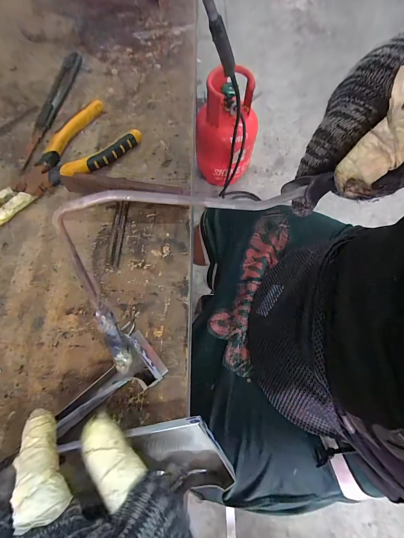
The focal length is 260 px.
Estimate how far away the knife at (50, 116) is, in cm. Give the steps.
Opposite edges: (78, 52), (21, 171)
True size parallel to the image plane ≈ 16.5 cm
Size in the image = √((78 − 21)² + (171 − 52)²) = 132 px
Distance from the camera = focal length × true size / size in the image = 260 × 16.5 / 132 = 32.5 cm
